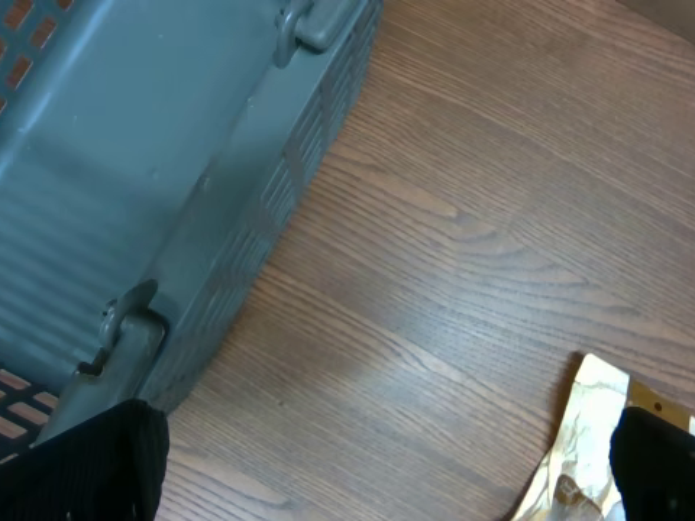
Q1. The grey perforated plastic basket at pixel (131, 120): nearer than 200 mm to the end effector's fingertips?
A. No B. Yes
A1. A

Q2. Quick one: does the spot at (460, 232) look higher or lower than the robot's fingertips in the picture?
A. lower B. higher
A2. B

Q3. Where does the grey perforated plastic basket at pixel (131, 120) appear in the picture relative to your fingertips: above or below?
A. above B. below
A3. A

